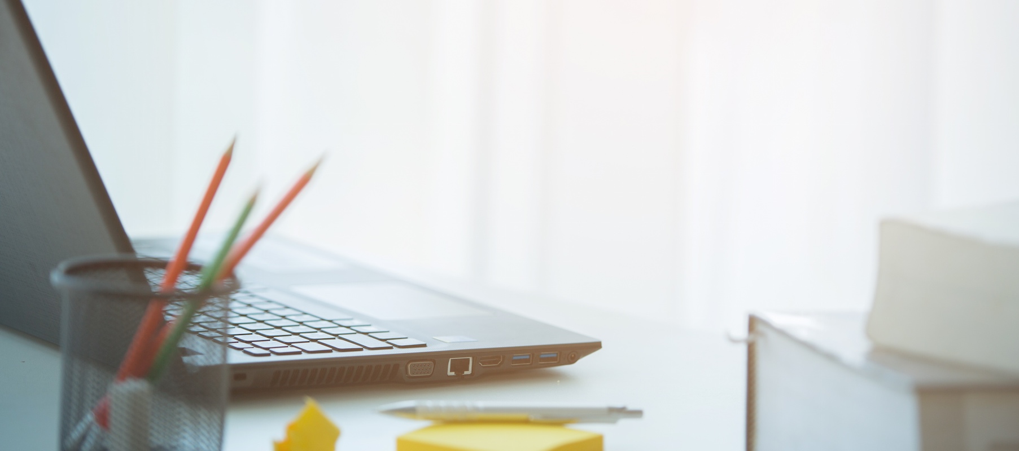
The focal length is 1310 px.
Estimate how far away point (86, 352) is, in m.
0.639
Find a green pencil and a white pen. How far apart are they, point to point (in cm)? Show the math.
Green pencil: pixel (195, 304), depth: about 62.2 cm
White pen: pixel (510, 411), depth: about 72.5 cm
Gap in the image plane: about 16.3 cm
Depth gap = 72.5 - 62.2 = 10.3 cm
Total distance = sqrt(gap in the image plane^2 + depth gap^2) = sqrt(16.3^2 + 10.3^2) = 19.3 cm
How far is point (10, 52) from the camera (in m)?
0.751
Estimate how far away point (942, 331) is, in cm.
59.8
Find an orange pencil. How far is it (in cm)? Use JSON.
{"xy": [166, 286], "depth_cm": 64.8}
